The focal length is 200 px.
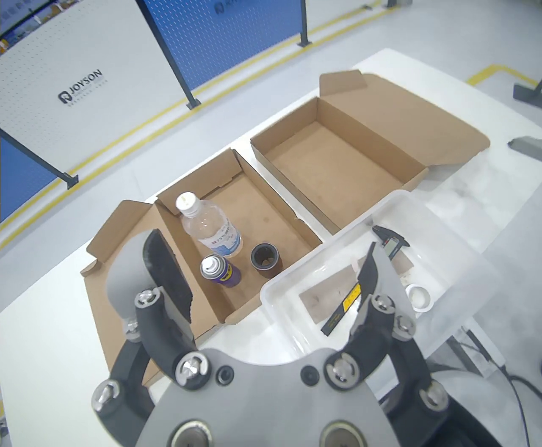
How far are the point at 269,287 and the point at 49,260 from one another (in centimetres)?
225.8

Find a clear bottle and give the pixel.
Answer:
(211,230)

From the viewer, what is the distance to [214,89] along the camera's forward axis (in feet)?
7.000

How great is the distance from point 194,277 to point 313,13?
10.083ft

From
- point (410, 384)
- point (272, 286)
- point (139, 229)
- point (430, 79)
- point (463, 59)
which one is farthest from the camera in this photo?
point (463, 59)

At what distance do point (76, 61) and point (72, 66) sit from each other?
0.053 m

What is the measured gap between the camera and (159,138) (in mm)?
1969

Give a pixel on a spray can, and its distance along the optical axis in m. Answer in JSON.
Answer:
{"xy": [220, 271], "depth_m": 0.329}

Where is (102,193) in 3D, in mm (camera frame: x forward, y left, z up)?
(1798, 1512, 362)

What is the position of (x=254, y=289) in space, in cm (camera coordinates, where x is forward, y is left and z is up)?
(40.2, 2.5, -11.3)

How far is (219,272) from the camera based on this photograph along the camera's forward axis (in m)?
0.330

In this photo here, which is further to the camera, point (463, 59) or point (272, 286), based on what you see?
point (463, 59)

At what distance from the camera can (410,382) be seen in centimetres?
6.9

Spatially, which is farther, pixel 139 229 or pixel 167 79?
pixel 167 79

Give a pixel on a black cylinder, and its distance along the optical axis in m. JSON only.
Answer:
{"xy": [271, 264], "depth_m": 0.342}

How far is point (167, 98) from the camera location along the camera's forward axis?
198.7 centimetres

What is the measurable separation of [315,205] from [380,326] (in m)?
0.322

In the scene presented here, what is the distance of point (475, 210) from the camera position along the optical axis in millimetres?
388

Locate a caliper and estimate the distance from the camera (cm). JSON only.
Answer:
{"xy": [391, 243], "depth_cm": 37.7}

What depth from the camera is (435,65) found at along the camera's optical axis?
1.642 metres

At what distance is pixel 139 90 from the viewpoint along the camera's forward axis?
181.1 cm
